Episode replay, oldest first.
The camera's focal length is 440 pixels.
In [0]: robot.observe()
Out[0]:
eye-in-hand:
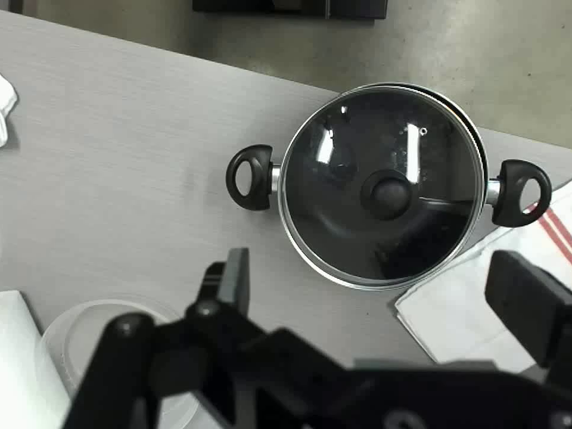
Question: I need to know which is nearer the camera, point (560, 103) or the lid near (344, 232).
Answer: The lid near (344, 232).

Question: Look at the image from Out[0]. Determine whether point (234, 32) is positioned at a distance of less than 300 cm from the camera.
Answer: Yep.

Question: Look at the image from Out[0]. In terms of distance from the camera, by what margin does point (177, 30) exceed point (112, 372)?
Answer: About 139.6 cm.

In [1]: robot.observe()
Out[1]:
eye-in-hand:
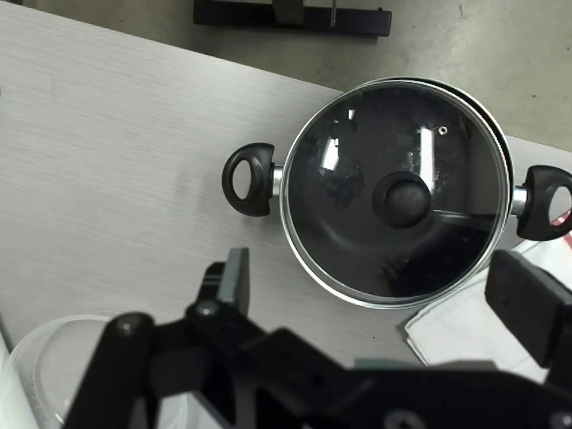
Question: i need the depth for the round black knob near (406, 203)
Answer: About 42.2 cm.

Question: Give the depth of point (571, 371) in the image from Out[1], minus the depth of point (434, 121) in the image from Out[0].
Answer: -43.3 cm.

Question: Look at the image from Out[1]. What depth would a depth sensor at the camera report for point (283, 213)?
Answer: About 48.6 cm.

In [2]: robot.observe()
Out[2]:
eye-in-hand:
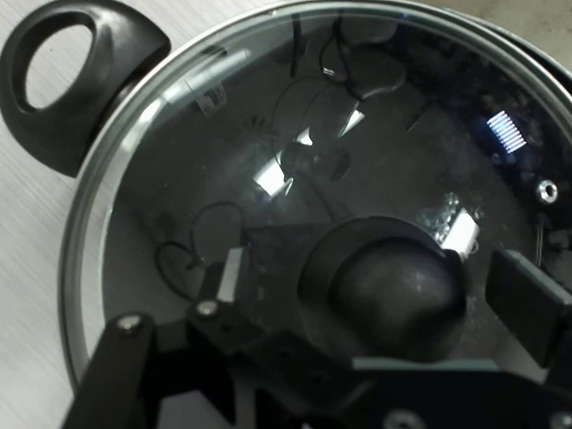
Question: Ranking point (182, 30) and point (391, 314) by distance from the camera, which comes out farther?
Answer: Point (182, 30).

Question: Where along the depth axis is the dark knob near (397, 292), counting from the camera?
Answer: About 14.6 cm.

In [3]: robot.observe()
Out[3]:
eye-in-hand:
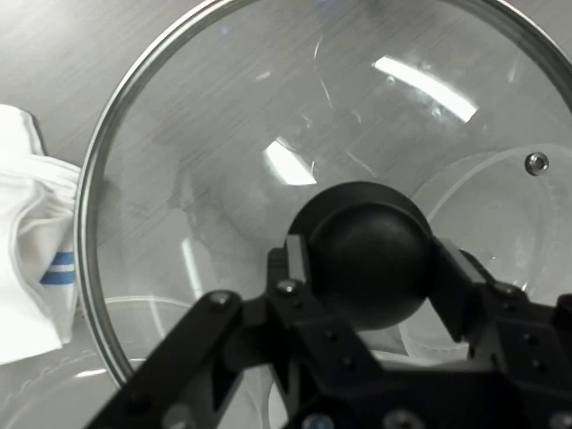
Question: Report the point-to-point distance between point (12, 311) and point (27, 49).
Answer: About 17.0 cm.

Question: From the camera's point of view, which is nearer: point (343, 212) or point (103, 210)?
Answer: Point (343, 212).

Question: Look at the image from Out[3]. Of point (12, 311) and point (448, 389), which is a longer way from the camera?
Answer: Point (12, 311).

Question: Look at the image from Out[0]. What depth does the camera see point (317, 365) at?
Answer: About 8.8 cm.

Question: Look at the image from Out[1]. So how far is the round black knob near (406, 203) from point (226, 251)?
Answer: About 27.8 cm.

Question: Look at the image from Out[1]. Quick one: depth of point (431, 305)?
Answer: About 59.3 cm.

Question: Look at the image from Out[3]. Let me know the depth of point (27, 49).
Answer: About 29.0 cm.

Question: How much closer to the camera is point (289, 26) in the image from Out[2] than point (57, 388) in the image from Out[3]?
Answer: 14.7 cm.

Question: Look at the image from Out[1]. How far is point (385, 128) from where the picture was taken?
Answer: About 49.3 cm.

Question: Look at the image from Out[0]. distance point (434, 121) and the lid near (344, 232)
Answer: About 19.1 cm.

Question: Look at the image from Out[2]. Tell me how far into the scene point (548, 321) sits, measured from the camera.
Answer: About 12.7 cm.

